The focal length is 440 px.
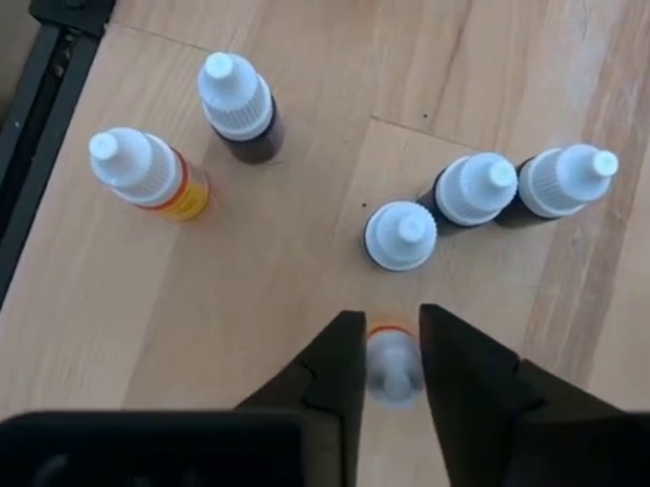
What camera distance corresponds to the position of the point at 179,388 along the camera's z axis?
0.137 meters

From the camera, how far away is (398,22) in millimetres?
147

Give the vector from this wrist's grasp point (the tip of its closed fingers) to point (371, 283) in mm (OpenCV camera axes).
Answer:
(-2, -6, 31)

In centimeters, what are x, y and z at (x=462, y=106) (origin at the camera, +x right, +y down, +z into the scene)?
(4.6, -4.6, 14.4)

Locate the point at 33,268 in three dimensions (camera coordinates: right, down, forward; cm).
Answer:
(-9.0, 0.8, 14.1)

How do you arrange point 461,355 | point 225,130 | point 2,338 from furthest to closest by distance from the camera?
point 2,338, point 225,130, point 461,355

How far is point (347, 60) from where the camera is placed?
0.146 metres

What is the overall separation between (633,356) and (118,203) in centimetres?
17.3

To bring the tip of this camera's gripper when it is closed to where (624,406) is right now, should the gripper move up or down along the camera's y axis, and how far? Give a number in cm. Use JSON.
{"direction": "down", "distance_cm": 3.4}

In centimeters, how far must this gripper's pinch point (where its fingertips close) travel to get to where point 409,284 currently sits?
3.3

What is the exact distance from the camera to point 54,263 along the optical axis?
0.462 ft

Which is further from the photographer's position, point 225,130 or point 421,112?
point 421,112

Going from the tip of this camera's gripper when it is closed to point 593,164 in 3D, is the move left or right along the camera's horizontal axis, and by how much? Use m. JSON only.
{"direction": "right", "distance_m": 0.043}

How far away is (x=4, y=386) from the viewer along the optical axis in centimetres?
13.8

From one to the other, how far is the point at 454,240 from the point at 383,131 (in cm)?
4.2

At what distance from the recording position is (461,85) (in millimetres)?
145

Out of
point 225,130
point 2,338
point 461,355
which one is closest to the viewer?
point 461,355

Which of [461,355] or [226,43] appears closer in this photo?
[461,355]

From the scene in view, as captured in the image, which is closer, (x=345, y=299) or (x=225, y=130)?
(x=225, y=130)

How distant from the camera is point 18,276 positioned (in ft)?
0.461

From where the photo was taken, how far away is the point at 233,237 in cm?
14.1

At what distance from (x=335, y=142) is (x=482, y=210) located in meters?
0.058

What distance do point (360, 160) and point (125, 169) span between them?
71 mm

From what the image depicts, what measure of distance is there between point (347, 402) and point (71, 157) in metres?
0.125

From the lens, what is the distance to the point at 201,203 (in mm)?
137

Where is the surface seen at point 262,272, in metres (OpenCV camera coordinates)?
(-0.020, 0.009, 0.140)

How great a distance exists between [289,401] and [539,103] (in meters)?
0.133
